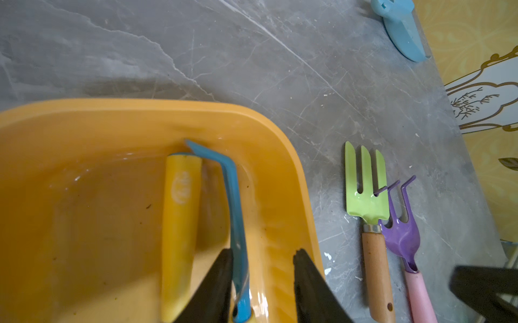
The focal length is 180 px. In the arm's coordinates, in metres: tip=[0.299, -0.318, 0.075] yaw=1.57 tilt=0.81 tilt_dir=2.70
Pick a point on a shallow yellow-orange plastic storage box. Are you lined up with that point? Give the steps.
Shallow yellow-orange plastic storage box: at (196, 112)
Going straight down, the gripper lands at: (245, 248)
Offset right in the image ≈ -0.037 m
Offset up in the image ≈ 0.074 m
Image right, in the arm's axes = (cos(yaw), sin(yaw)) = (cos(1.57), sin(1.57)) = (0.001, 1.000)
Image up, in the arm's axes = (-sin(yaw), cos(yaw)) = (-1.000, 0.001)
Move = offset right × image right + offset up × image up = -0.037 × (0.001, 1.000) + 0.074 × (-1.000, 0.001) = (-0.074, -0.037) m
Goal = tip + move = (0.299, -0.318) + (-0.074, -0.037) = (0.225, -0.355) m
Length of the move = √((-0.074)² + (-0.037)²) = 0.083 m
Lined up (within 0.02 m)? 0.083 ≥ 0.02, so no
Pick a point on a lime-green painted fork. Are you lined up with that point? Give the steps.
Lime-green painted fork: at (365, 196)
Going straight down, the gripper lands at: (245, 248)
Offset right in the image ≈ 0.176 m
Offset up in the image ≈ 0.035 m
Image right, in the arm's axes = (cos(yaw), sin(yaw)) = (cos(1.57), sin(1.57)) = (0.001, 1.000)
Image up, in the arm's axes = (-sin(yaw), cos(yaw)) = (-1.000, 0.001)
Move = offset right × image right + offset up × image up = 0.176 × (0.001, 1.000) + 0.035 × (-1.000, 0.001) = (-0.035, 0.176) m
Goal = tip + move = (0.299, -0.318) + (-0.035, 0.176) = (0.264, -0.142) m
Length of the move = √((-0.035)² + 0.176²) = 0.179 m
Lined up (within 0.02 m)? 0.179 ≥ 0.02, so no
